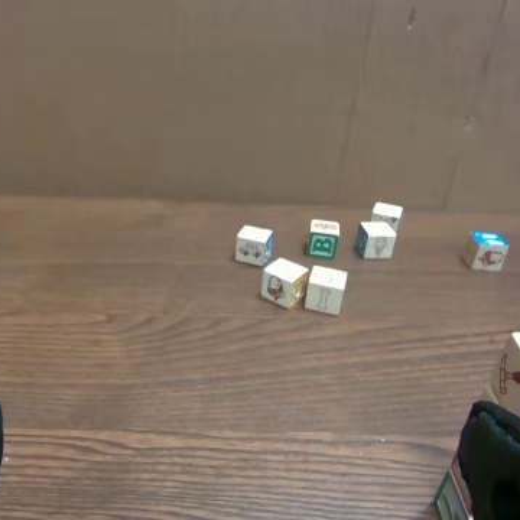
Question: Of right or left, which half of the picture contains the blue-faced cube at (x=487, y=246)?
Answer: Right

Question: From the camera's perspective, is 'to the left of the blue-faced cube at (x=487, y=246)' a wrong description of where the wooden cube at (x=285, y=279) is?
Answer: No

